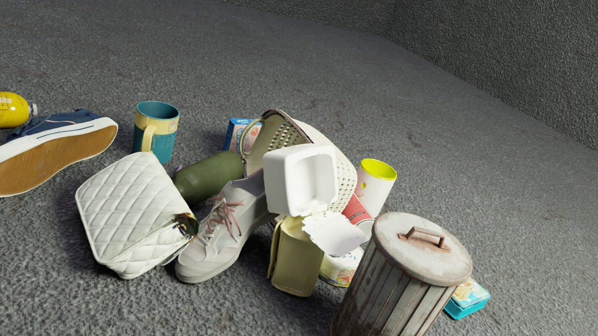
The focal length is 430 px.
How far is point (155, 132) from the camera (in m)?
0.816
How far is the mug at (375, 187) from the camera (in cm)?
93.6
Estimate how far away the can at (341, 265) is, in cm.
74.0
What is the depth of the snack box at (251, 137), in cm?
100.9
